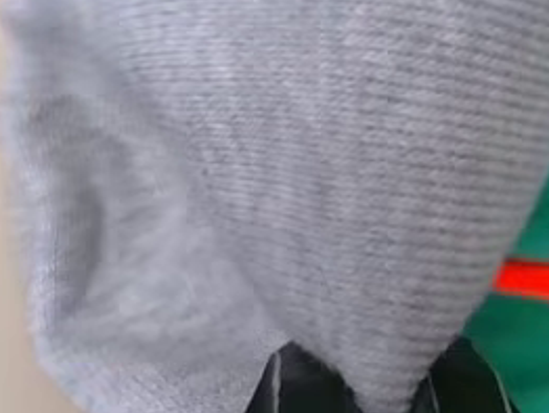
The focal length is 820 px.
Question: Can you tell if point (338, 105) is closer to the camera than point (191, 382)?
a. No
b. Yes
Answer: b

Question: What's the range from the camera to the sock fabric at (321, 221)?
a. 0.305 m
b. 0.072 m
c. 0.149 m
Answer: b

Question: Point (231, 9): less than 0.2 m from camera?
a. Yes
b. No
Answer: a

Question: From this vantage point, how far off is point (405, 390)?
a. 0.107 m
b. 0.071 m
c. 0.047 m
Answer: b

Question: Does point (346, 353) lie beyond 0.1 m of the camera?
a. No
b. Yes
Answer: a

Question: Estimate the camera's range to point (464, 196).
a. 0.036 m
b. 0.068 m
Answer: b

